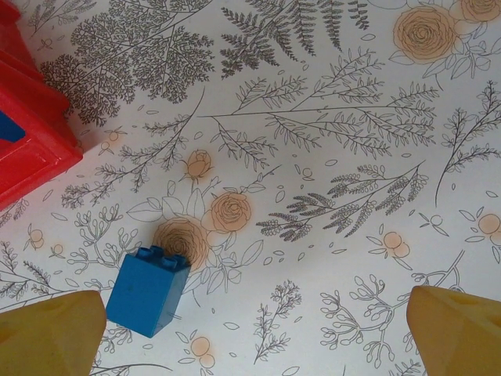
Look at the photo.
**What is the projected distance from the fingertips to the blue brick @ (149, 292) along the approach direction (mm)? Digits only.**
62

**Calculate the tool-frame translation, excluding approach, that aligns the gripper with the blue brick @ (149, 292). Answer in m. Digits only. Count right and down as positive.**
-0.059, 0.055

